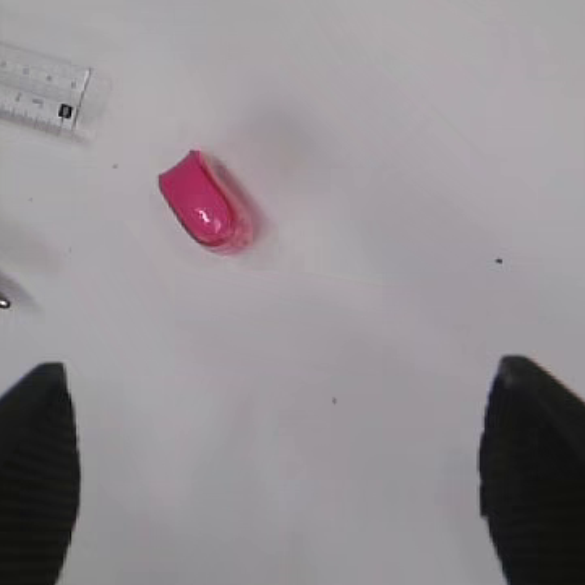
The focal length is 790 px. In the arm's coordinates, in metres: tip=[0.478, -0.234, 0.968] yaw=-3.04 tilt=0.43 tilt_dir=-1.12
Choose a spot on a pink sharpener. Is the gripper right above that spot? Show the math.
Pink sharpener: pixel (201, 201)
Going straight down, the gripper lands at: (339, 271)
Gap right in the image: about -0.047 m
Gap up in the image: about 0.027 m
Image right, in the arm's axes = (cos(yaw), sin(yaw)) = (cos(-3.04), sin(-3.04)) = (-0.995, -0.101)
Image up, in the arm's axes = (-sin(yaw), cos(yaw)) = (0.101, -0.995)
Move = gap right * image right + gap up * image up = -0.047 * (-0.995, -0.101) + 0.027 * (0.101, -0.995) = (0.049, -0.022) m
Goal = tip + move = (0.478, -0.234) + (0.049, -0.022) = (0.527, -0.256) m
Length of the move = sqrt(0.049^2 + (-0.022)^2) = 0.054 m
Lined up (within 0.02 m)? 0.054 >= 0.02, so no
